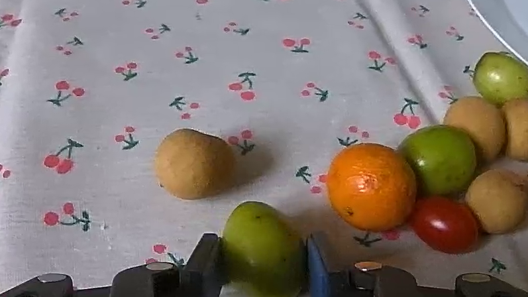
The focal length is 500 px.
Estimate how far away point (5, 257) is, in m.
0.159
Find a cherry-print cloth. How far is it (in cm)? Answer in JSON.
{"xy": [287, 19], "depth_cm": 26.5}
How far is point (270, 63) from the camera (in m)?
0.240
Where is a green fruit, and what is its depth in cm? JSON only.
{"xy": [442, 154], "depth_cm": 18.2}
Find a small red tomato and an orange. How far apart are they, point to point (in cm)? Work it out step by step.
Small red tomato: pixel (442, 223), depth ≈ 17.2 cm
Orange: pixel (372, 183), depth ≈ 16.9 cm
Difference across the image ≈ 3.2 cm
Depth difference = 17.2 - 16.9 = 0.3 cm
Straight-line distance = sqrt(difference across the image^2 + depth difference^2) = sqrt(3.2^2 + 0.3^2) = 3.2 cm
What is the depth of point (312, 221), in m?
0.185
